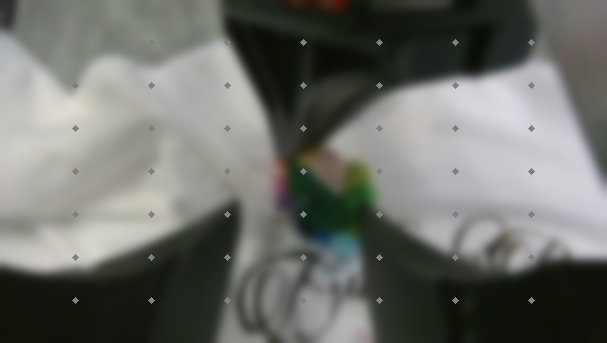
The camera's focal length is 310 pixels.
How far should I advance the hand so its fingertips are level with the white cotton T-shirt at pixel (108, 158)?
29 mm.
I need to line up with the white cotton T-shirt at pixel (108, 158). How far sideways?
Left 102 mm.
